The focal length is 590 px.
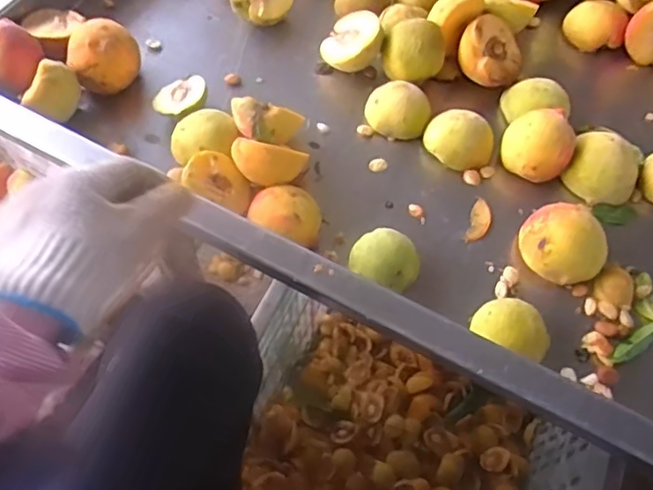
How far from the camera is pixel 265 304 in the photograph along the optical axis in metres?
0.580

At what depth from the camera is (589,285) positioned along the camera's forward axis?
46.5 centimetres

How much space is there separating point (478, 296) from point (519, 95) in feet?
0.677

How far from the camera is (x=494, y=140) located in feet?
1.744

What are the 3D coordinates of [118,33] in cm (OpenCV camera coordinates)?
(-19.0, -19.2, 53.8)

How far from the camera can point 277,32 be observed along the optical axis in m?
0.608

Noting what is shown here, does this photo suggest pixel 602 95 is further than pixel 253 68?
Yes

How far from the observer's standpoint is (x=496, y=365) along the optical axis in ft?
1.260

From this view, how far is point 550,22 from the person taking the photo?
0.663m

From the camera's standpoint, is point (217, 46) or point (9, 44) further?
point (217, 46)

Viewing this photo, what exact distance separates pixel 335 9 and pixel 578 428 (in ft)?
1.540

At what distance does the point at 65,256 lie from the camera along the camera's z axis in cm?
30.2

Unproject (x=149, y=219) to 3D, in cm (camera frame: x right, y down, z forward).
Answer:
(-10.2, -1.4, 34.1)

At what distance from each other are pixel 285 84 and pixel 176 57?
0.115 m

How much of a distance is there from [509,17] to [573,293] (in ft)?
0.933

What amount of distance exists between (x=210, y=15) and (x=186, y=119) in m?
0.171

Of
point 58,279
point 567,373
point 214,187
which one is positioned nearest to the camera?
point 58,279

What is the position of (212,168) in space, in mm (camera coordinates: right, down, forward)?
(-93, -62, 484)

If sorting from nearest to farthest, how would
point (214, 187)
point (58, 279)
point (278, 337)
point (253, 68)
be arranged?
point (58, 279) < point (214, 187) < point (253, 68) < point (278, 337)

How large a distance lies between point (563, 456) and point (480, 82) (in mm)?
397

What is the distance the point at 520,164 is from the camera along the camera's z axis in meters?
0.506

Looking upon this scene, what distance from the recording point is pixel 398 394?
74.1 centimetres

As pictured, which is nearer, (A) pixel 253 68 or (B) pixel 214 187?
(B) pixel 214 187
